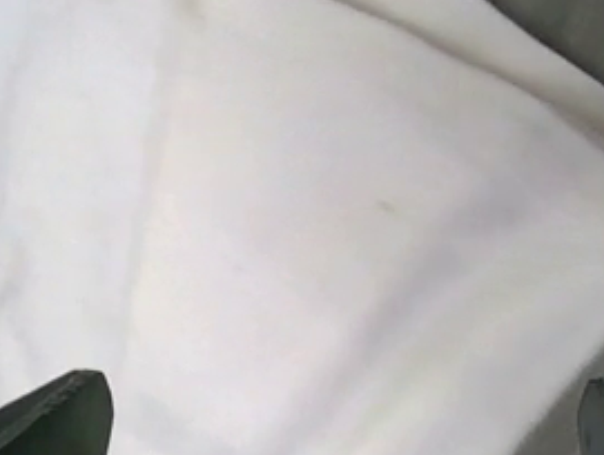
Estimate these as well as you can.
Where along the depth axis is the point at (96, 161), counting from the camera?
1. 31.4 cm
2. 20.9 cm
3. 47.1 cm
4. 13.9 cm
1. 31.4 cm
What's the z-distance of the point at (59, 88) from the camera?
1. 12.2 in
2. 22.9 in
1. 12.2 in
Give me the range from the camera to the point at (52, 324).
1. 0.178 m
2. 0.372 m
2. 0.372 m
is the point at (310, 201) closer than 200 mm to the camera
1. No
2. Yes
1. No
